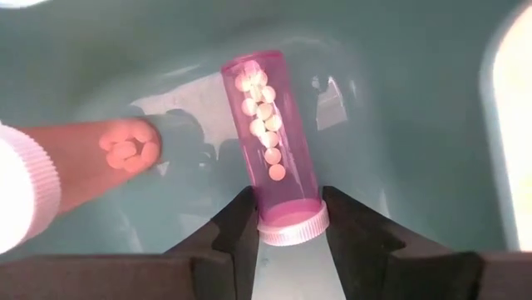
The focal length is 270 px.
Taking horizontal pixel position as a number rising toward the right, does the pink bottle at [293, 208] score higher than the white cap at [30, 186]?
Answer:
yes
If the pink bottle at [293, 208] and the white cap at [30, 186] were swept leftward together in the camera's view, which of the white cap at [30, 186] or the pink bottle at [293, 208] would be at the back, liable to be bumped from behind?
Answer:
the pink bottle
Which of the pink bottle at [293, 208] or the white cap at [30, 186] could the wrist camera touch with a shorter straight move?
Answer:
the white cap
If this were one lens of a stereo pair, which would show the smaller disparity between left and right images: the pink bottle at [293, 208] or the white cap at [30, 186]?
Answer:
the pink bottle
